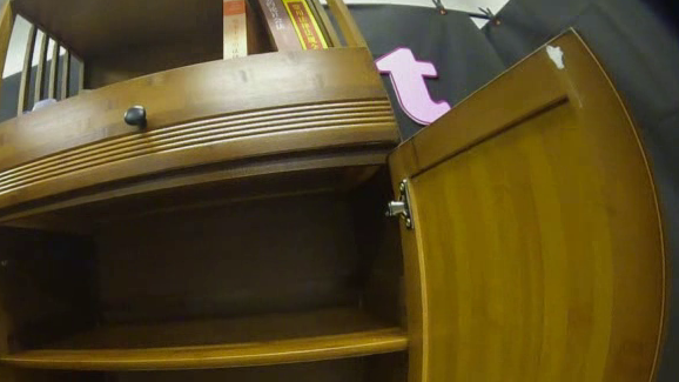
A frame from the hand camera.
**distance from camera to pixel x=39, y=241? In cm, please.**
50.4

**Say the depth of pixel x=490, y=360. In cm, please.**
26.0

**If I'm looking through this camera, how far away is pixel x=158, y=246? In cm, please.**
76.4

